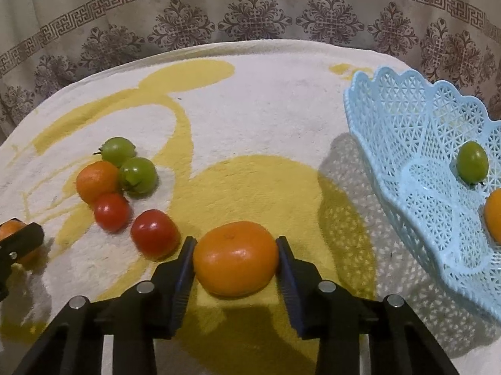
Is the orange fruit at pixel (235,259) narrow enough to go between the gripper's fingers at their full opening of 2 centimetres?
no
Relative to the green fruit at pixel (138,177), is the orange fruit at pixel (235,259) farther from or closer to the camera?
closer
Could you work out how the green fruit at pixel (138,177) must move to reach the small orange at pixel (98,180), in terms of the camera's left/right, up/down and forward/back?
3.1 centimetres to the left, 0.2 centimetres down, 0.6 centimetres back
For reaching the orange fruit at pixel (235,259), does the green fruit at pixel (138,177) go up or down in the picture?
down
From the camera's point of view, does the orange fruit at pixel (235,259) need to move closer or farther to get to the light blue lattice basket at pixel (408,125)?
farther
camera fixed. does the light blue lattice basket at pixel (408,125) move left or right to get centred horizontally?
left
